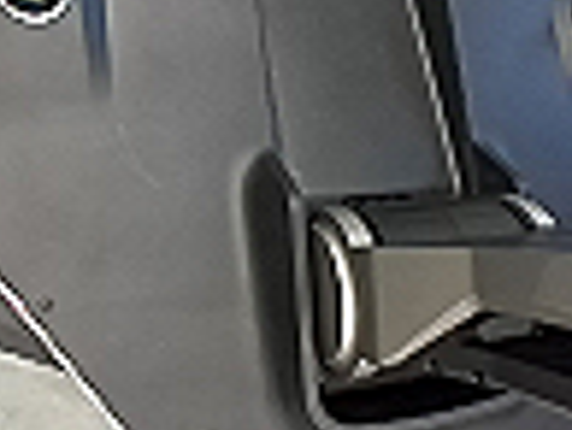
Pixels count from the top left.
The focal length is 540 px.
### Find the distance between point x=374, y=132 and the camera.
50.5 cm

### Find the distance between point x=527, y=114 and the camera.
53.1 cm

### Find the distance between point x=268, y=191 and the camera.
40.5 cm

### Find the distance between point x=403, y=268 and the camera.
31.3 cm

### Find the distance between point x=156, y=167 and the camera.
40.7 cm

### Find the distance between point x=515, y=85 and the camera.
53.1 cm

